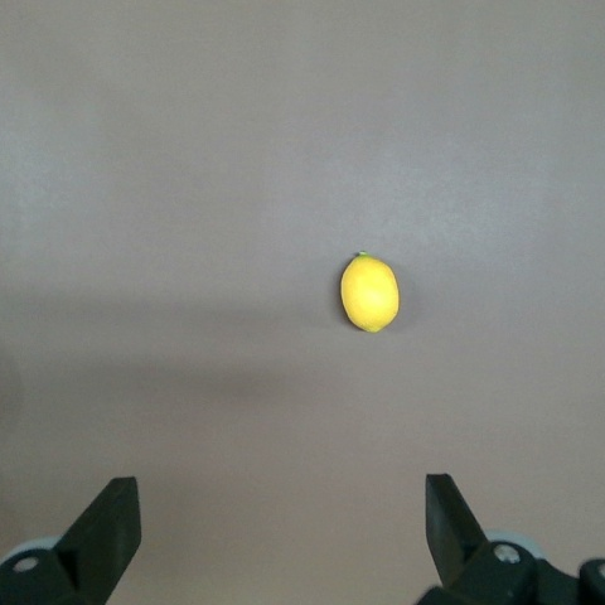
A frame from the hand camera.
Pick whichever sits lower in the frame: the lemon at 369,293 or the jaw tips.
the jaw tips
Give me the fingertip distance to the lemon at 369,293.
38.5 cm
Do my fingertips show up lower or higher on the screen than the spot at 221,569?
higher
